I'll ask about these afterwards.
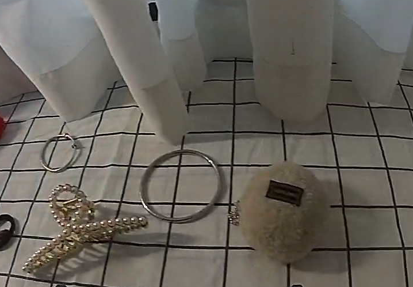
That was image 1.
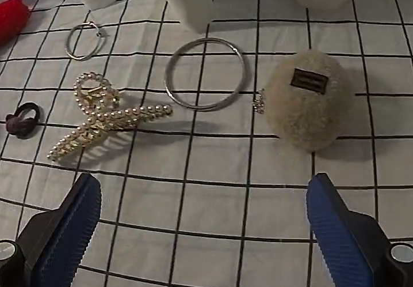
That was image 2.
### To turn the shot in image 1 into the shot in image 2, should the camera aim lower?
Yes.

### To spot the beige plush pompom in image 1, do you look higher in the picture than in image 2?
No.

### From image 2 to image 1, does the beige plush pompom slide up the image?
No.

